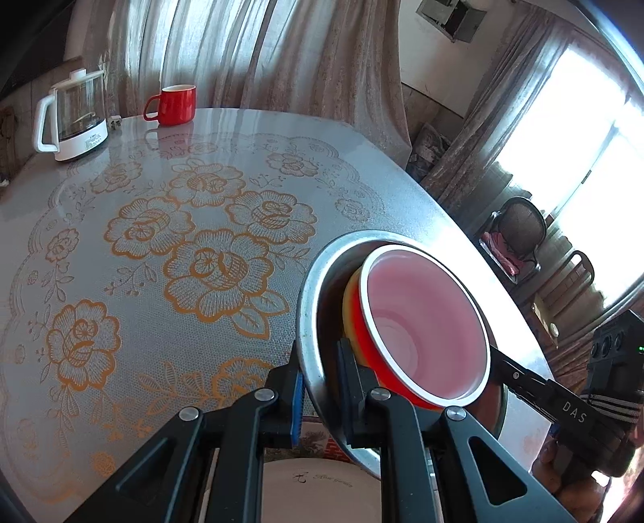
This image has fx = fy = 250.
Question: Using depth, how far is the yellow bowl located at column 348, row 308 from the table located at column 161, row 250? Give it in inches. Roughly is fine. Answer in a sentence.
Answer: The yellow bowl located at column 348, row 308 and the table located at column 161, row 250 are 8 in apart.

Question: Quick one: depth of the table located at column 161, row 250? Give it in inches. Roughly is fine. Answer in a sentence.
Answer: The distance between the lens and the table located at column 161, row 250 is 9 in.

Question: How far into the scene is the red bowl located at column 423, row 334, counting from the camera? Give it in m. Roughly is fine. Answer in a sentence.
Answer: The red bowl located at column 423, row 334 lies at roughly 0.18 m from the camera.

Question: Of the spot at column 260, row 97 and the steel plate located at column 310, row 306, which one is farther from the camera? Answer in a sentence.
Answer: Of the steel plate located at column 310, row 306 and the spot at column 260, row 97, the more remote from the camera is the spot at column 260, row 97.

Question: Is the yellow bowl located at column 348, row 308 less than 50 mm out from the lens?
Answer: No

